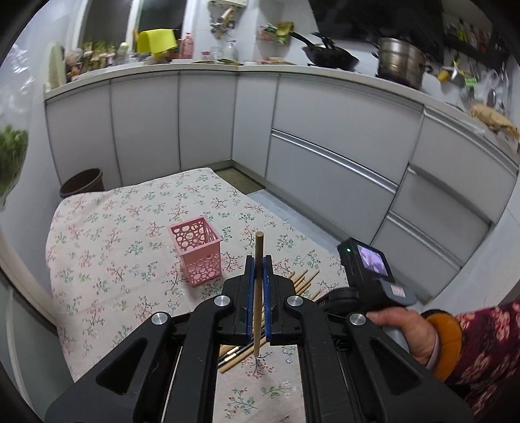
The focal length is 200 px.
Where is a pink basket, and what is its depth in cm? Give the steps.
Pixel: (195, 240)
Opposite edges: (190, 219), (210, 279)
Size in pixels = √((210 - 190)² + (279 - 219)²) = 63 px
Real size ≈ 11.8 cm
Distance = focal length · real size / size in pixels = 200 · 11.8 / 63 = 37.5 cm
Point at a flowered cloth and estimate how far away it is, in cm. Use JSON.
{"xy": [112, 260], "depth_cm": 34.7}
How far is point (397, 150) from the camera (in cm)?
58.1
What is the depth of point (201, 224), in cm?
37.1
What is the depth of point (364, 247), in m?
0.259
